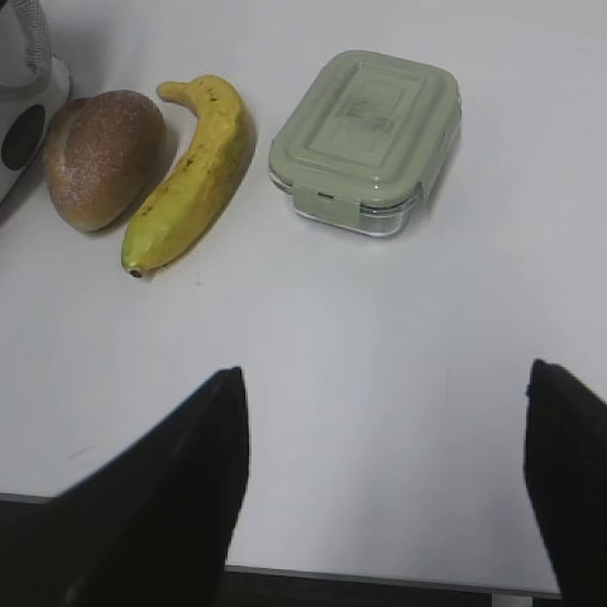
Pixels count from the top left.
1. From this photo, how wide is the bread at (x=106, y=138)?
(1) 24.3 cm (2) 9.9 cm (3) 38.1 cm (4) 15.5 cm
2
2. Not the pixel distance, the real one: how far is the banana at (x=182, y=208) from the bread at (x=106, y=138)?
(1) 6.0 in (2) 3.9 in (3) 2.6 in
3
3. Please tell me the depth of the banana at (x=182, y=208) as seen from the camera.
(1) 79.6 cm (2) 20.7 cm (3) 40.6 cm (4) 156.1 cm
3
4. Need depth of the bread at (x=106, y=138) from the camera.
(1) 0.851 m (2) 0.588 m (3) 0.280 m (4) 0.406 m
4
